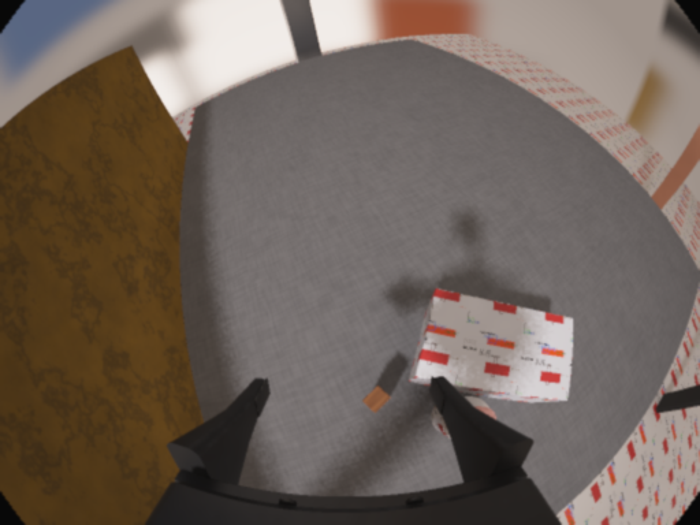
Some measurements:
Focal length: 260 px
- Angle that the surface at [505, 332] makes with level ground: 0 deg
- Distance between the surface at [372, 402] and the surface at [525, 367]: 6.1 inches
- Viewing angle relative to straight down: 30 deg
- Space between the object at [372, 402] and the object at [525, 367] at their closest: 1.2 inches
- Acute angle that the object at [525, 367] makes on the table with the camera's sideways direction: 18 deg
